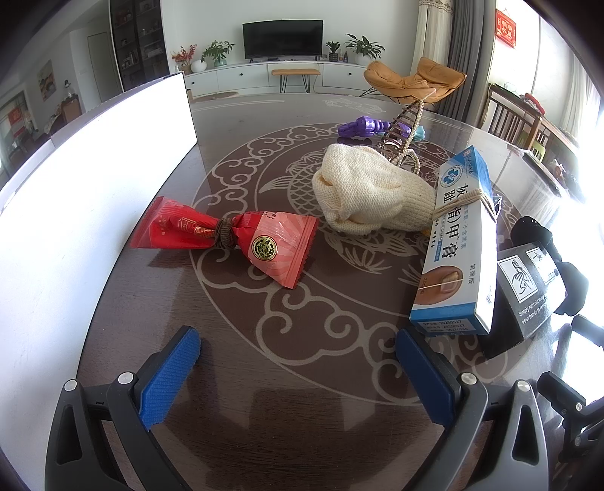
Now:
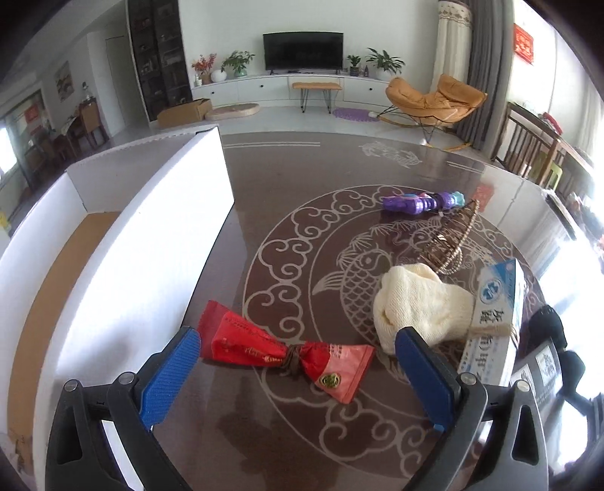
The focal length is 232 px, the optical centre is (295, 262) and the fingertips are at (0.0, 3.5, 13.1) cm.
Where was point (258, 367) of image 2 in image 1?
[194, 250]
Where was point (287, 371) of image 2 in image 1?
[224, 254]
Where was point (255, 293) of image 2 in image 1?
[203, 197]
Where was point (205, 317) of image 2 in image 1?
[151, 210]
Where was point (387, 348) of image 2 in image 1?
[332, 218]
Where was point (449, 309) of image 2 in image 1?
[400, 181]
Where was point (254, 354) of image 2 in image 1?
[185, 225]
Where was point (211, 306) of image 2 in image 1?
[158, 201]
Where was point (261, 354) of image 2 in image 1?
[191, 223]
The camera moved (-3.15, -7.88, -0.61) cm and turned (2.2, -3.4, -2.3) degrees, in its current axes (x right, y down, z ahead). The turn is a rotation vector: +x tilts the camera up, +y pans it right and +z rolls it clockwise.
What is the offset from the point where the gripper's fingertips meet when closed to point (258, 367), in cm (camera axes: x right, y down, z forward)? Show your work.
Same point in image 1: (194, 250)
Lens distortion: too large to triangulate
Estimated depth ≈ 15.8 cm
Right of the camera ≈ -2.8 cm
Down from the camera ≈ 7.8 cm
Offset = (right, down, depth) - fingertips = (-2.8, 7.8, 15.8) - (0.0, 3.5, 13.1) = (-2.8, 4.3, 2.7) cm
Is that point where the fingertips would close? no
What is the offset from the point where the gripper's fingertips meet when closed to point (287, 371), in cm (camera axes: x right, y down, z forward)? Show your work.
Same point in image 1: (224, 254)
Lens distortion: too large to triangulate
Estimated depth ≈ 15.0 cm
Right of the camera ≈ -0.6 cm
Down from the camera ≈ 7.7 cm
Offset = (right, down, depth) - fingertips = (-0.6, 7.7, 15.0) - (0.0, 3.5, 13.1) = (-0.6, 4.2, 1.9) cm
Is that point where the fingertips would close? no
